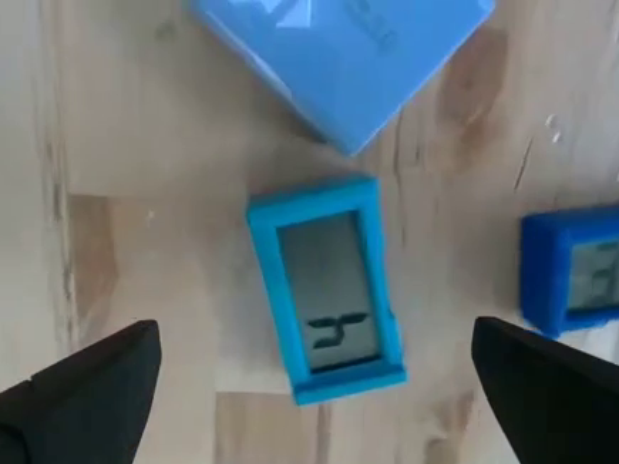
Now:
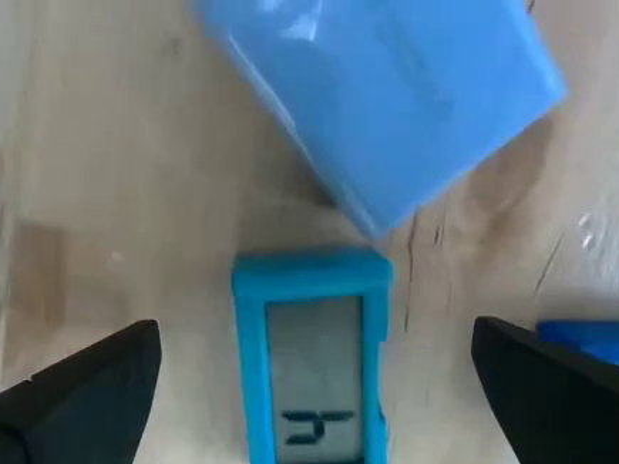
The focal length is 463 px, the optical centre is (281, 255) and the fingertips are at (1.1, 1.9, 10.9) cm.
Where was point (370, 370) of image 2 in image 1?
[375, 275]
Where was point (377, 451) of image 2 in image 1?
[392, 345]
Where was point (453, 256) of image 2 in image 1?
[435, 168]
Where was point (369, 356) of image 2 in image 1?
[372, 263]
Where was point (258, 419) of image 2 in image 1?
[287, 329]
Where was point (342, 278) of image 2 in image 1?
[336, 197]
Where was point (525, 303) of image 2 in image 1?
[508, 201]
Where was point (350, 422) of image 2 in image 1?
[365, 321]
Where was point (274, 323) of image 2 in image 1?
[286, 243]
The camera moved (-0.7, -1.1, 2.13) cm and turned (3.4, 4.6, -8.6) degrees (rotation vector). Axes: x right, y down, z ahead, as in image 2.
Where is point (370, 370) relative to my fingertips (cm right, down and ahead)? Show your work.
Same point in image 1: (375, 275)
Lens distortion: small
Without the rotation = (375, 275) rotated by (-3.4, -4.6, 8.6) degrees = (331, 313)
Shift in y = 313 - 370 = -57 px
Pixels from centre = 313 - 255 = 58 px
Depth = (focal length * move down - pixels from centre * move ahead) / shift = (463 * (-1.1) - 58 * 2.13) / (-57) = (-509.3 - 123.54) / (-57) = -632.84 / (-57) = 11.1 cm
Right of the camera = (x - centre x) * depth / focal length = (370 - 281) * 11.1 / 463 = 2.1 cm
Down from the camera = (y - centre y) * depth / focal length = (370 - 255) * 11.1 / 463 = 2.8 cm
From the fingertips = (right, down, depth) - fingertips = (2.1, 2.8, 11.1) - (1.1, 1.9, 10.9) = (1.0, 0.9, 0.2) cm
Between the fingers? yes
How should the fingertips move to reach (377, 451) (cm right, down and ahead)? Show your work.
Same point in image 1: (392, 345)
Lens distortion: small
Without the rotation = (392, 345) rotated by (-3.4, -4.6, 8.6) degrees = (338, 385)
Shift in y = 385 - 451 = -66 px
Pixels from centre = 385 - 255 = 130 px
Depth = (focal length * move down - pixels from centre * move ahead) / shift = (463 * (-1.1) - 130 * 2.13) / (-66) = (-509.3 - 276.9) / (-66) = -786.2 / (-66) = 11.9 cm
Right of the camera = (x - centre x) * depth / focal length = (377 - 281) * 11.9 / 463 = 2.5 cm
Down from the camera = (y - centre y) * depth / focal length = (451 - 255) * 11.9 / 463 = 5.0 cm
From the fingertips = (right, down, depth) - fingertips = (2.5, 5.0, 11.9) - (1.1, 1.9, 10.9) = (1.4, 3.1, 1.0) cm
Between the fingers? no
